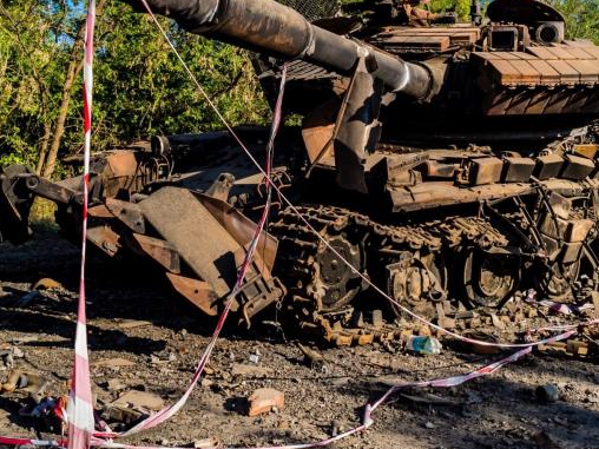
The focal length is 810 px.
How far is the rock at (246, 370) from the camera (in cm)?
573.6
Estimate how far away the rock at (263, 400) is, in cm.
495.3
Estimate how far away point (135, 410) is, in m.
4.863
